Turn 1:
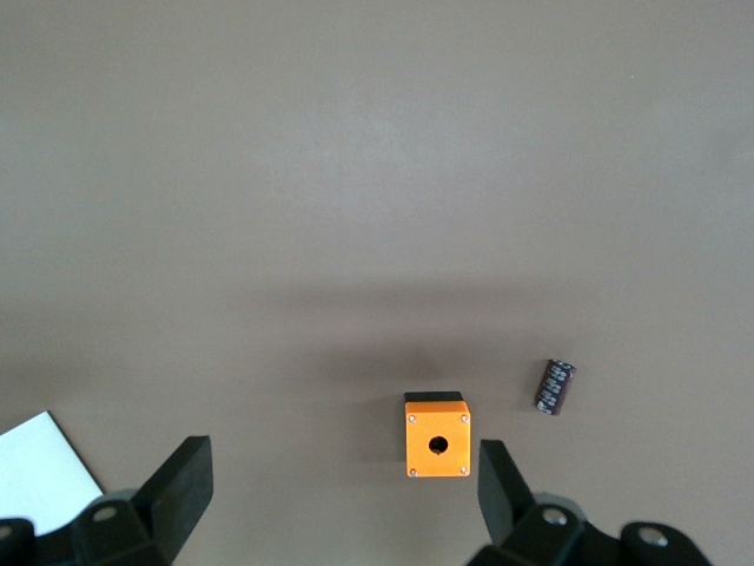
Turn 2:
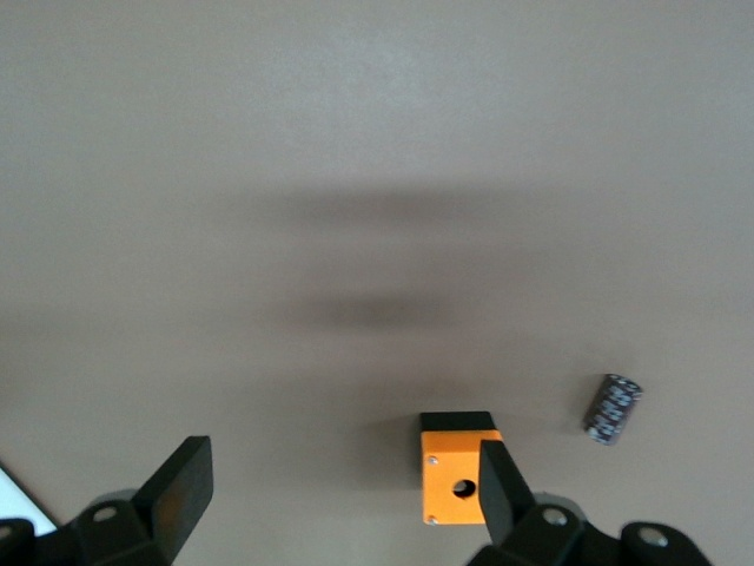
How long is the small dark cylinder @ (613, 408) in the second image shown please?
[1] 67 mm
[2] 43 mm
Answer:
[1]
